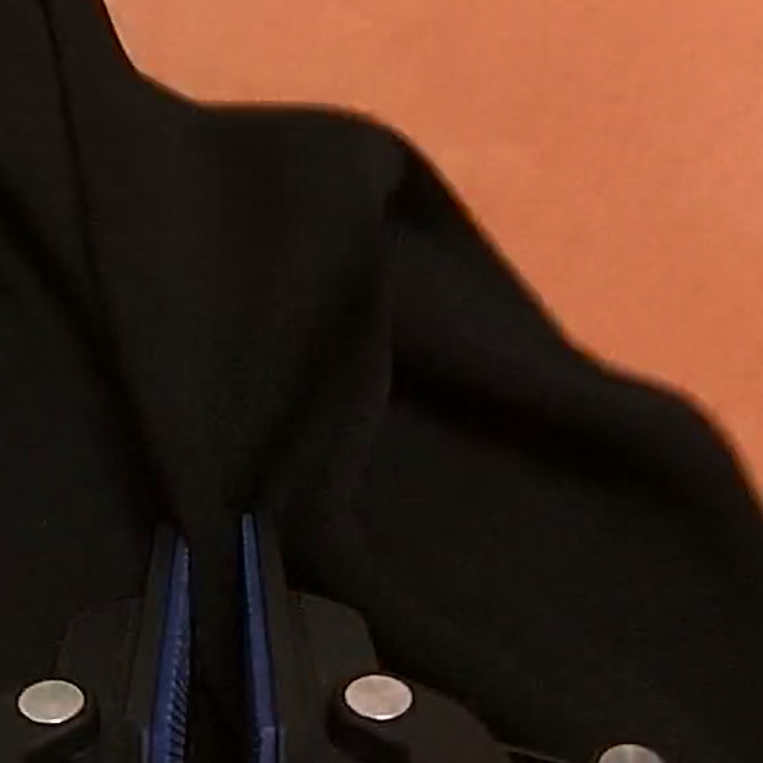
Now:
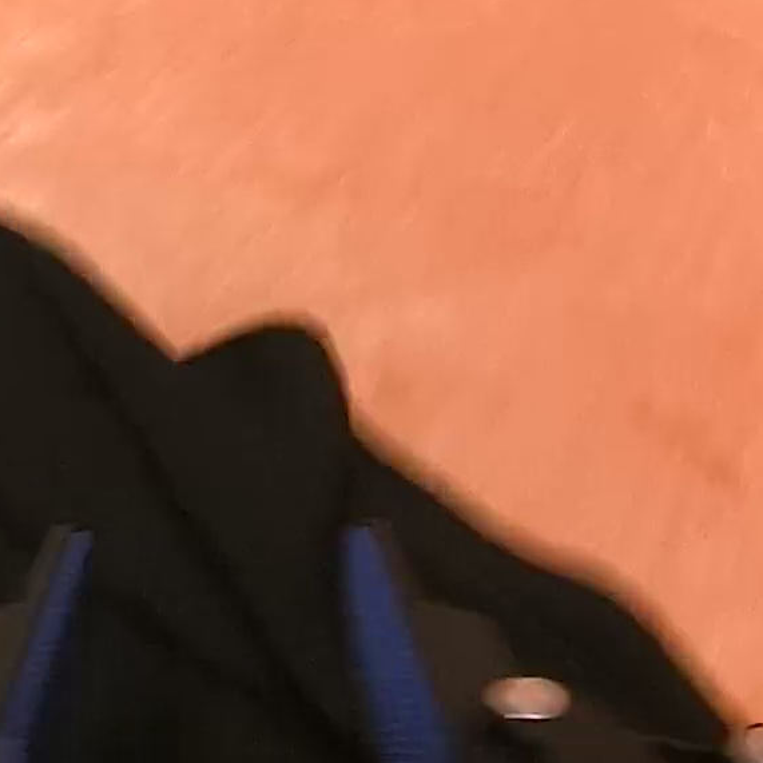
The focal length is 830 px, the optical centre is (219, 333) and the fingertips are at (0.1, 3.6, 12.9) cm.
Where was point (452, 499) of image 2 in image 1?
[529, 288]
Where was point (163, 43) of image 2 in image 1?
out of view
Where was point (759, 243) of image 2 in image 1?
out of view
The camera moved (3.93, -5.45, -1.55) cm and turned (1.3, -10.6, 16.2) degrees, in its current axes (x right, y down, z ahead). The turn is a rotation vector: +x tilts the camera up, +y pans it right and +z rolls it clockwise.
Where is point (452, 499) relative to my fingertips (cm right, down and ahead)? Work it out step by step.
Match in image 1: (529, 288)
Lens distortion: significant, but it mostly cancels in the depth
With the camera's turn undone = (529, 288) rotated by (-1.3, 10.6, -16.2) degrees = (691, 188)
Parallax in y = 188 - 499 = -311 px
Pixels from centre = 188 - 333 = -145 px
Depth = (focal length * move down - pixels from centre * move ahead) / parallax = (830 * (-5.45) - (-145) * (-1.55)) / (-311) = (-4523.5 - 224.75) / (-311) = -4748.25 / (-311) = 15.3 cm
Right of the camera ~ 4.4 cm
Down from the camera ~ 3.2 cm
From the fingertips = (right, down, depth) - fingertips = (4.4, 3.2, 15.3) - (0.1, 3.6, 12.9) = (4.3, -0.4, 2.4) cm
Is that point where the fingertips would close? no
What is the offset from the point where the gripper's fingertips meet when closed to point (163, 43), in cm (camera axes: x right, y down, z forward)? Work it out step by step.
Match in image 1: out of view, so can't triangulate
Depth ~ 27.1 cm
Right of the camera ~ -1.9 cm
Down from the camera ~ -9.9 cm
From the fingertips = (right, down, depth) - fingertips = (-1.9, -9.9, 27.1) - (0.1, 3.6, 12.9) = (-2.0, -13.5, 14.2) cm
Is that point where the fingertips would close? no
